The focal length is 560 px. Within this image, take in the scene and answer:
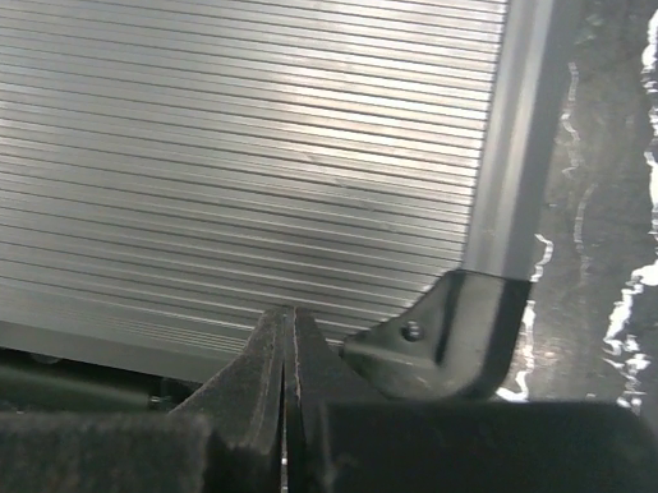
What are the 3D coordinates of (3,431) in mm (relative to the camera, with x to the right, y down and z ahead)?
(-20, 11, 32)

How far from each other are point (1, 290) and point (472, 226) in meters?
0.134

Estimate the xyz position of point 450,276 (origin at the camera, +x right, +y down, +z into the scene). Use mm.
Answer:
(32, 8, 148)

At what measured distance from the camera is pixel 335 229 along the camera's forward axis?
149mm

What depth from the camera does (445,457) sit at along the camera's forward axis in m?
0.032

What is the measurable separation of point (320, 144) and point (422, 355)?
0.205ft

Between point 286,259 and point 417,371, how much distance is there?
0.046m

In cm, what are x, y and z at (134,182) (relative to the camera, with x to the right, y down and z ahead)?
(-5.4, -1.8, 15.2)

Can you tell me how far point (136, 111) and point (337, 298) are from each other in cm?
7.6

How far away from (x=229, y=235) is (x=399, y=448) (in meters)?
0.123

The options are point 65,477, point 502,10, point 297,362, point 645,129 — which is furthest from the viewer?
point 645,129

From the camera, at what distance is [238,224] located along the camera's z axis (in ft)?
0.494

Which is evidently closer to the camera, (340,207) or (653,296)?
(340,207)

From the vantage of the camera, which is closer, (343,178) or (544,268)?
(343,178)

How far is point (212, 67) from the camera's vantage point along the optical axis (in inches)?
5.84

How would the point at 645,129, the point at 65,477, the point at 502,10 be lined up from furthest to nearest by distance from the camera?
the point at 645,129 > the point at 502,10 > the point at 65,477

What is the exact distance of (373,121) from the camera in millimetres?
147

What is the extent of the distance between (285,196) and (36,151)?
0.242ft

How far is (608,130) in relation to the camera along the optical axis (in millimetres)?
242

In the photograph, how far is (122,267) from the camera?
15.3cm

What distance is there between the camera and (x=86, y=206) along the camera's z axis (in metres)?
0.153

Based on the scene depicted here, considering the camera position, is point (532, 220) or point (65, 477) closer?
point (65, 477)

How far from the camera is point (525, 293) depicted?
150 mm
